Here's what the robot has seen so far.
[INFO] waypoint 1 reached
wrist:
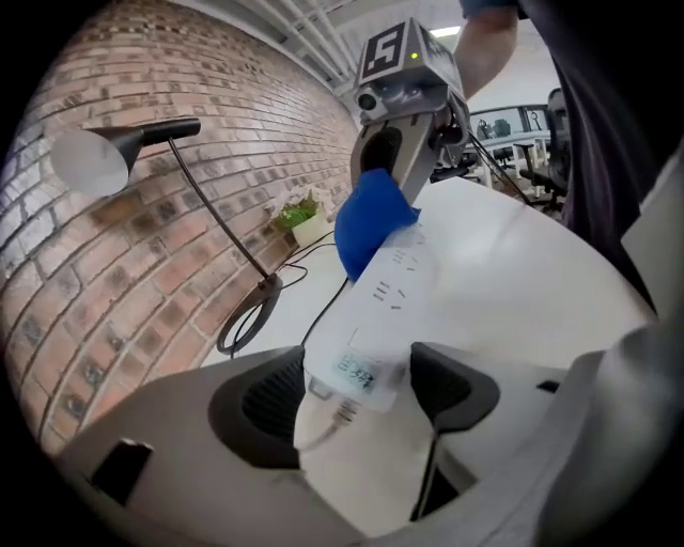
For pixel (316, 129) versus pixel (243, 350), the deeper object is pixel (316, 129).
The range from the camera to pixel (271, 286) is 32 cm.
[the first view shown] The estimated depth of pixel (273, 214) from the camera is 45 cm.
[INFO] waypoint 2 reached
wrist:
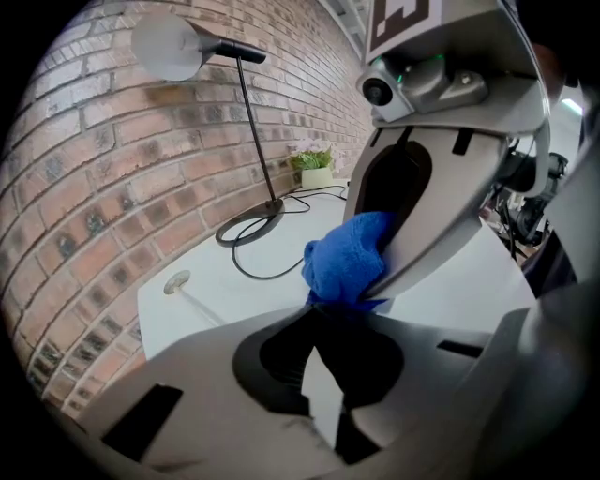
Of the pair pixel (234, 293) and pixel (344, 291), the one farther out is pixel (234, 293).
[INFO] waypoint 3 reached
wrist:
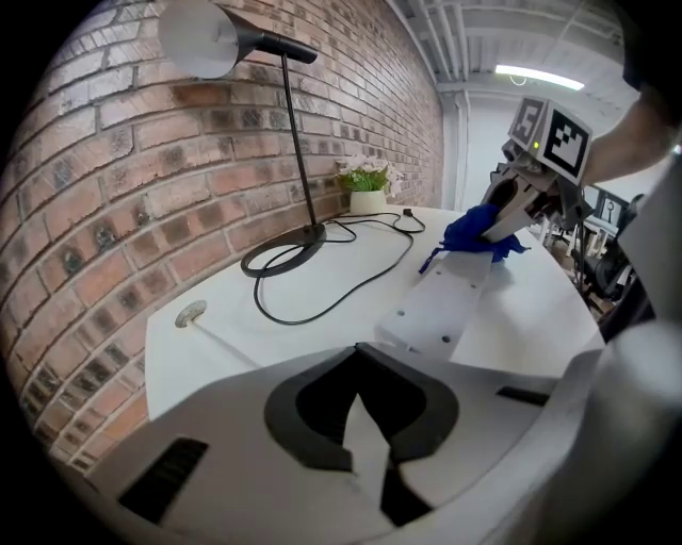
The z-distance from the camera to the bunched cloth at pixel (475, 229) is 18 cm.
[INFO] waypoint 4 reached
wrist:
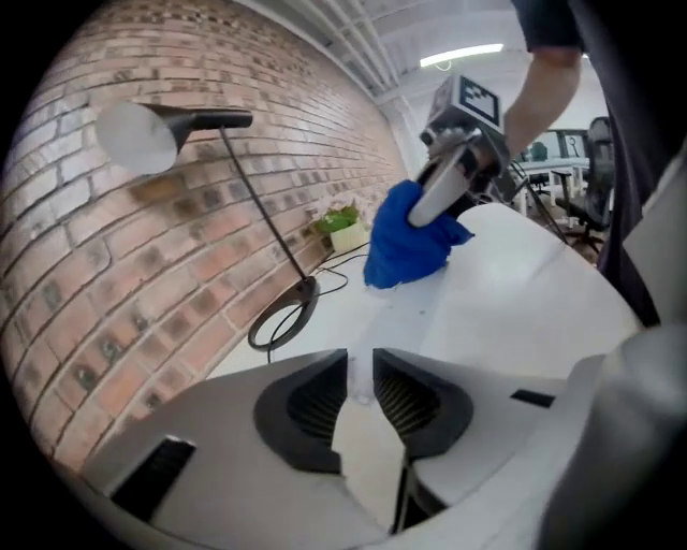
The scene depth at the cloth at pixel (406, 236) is 17 cm.
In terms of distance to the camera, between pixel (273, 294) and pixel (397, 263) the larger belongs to pixel (273, 294).
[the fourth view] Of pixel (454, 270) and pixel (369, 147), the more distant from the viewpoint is pixel (369, 147).
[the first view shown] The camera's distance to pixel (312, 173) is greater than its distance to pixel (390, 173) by 66 cm.
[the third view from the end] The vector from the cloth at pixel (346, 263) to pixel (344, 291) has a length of 2 cm.
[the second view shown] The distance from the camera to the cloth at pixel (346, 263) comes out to 8 cm.
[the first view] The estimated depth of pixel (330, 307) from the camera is 20 cm.
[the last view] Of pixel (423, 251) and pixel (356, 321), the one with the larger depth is pixel (356, 321).
